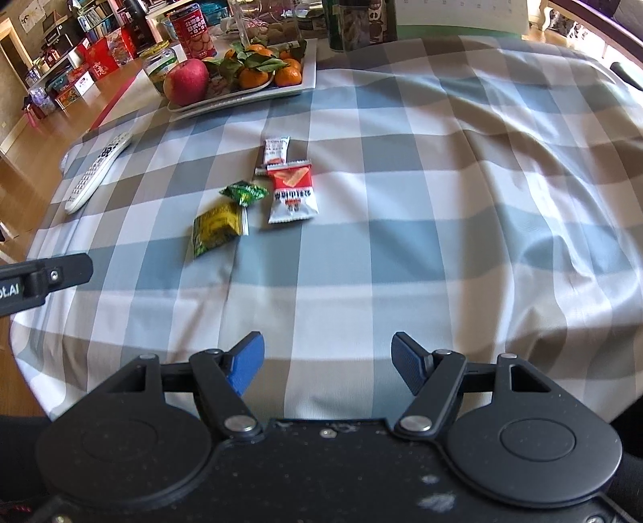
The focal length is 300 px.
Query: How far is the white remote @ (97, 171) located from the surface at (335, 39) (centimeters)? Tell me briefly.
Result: roughly 48.3 cm
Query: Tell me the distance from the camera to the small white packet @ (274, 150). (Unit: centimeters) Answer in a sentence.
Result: That's 32.3 cm.
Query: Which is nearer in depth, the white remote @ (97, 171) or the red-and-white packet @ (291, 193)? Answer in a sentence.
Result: The red-and-white packet is nearer the lens.
